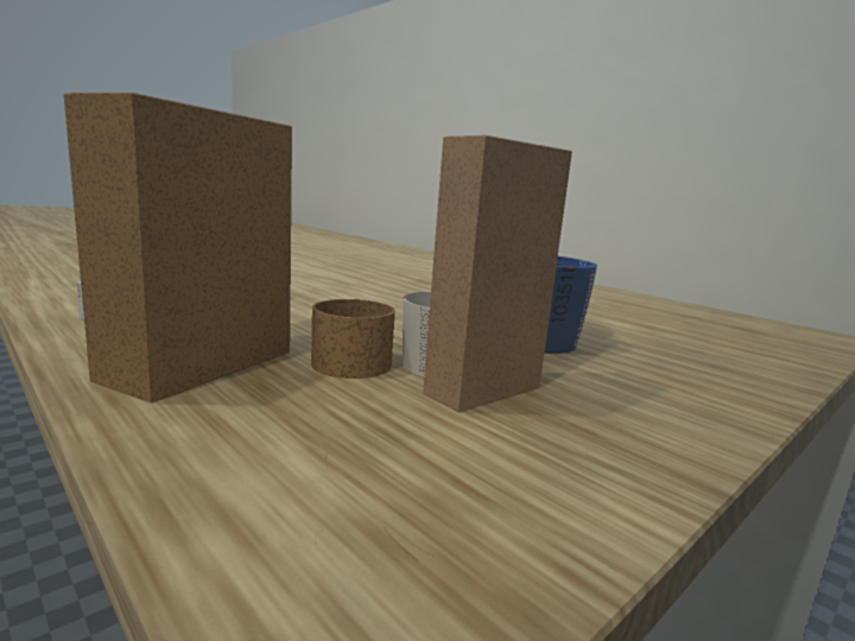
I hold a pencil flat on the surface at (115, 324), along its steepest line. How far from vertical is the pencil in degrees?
0
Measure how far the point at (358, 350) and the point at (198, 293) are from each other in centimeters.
11.2
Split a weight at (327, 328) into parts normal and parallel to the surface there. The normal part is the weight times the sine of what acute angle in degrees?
0
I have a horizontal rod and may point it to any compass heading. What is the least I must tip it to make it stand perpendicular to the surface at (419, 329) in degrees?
3
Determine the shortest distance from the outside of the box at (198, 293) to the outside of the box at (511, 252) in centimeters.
12.8
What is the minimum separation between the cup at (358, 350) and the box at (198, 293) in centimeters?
2.4
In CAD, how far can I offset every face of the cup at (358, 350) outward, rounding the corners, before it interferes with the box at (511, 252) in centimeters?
4.4
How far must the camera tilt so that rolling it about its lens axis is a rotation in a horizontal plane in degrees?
76
